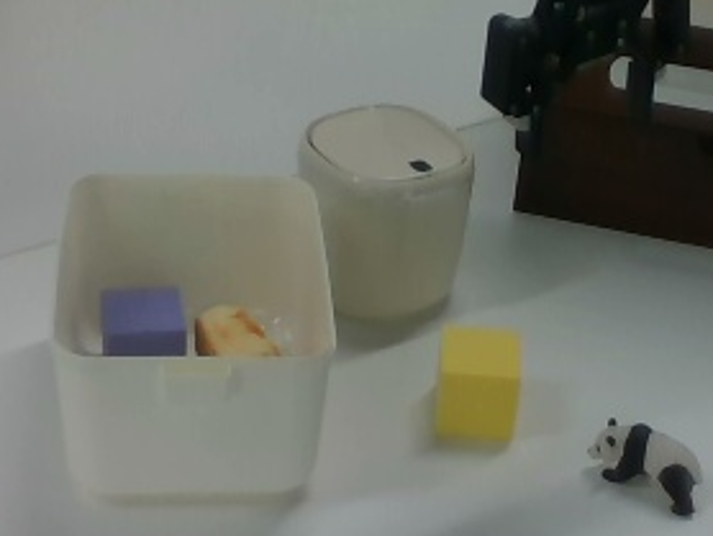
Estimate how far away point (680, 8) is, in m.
1.010
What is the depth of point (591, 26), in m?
0.968
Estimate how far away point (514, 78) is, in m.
0.966
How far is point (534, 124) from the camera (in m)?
1.000
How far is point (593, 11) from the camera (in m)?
0.973
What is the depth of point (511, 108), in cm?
97.7
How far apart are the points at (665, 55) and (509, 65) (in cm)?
13.2
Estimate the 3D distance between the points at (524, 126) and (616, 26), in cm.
8.5
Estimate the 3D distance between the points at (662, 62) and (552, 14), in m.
0.106
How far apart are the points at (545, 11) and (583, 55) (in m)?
0.038
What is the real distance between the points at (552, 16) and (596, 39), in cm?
3.4
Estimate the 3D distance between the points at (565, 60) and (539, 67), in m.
0.020
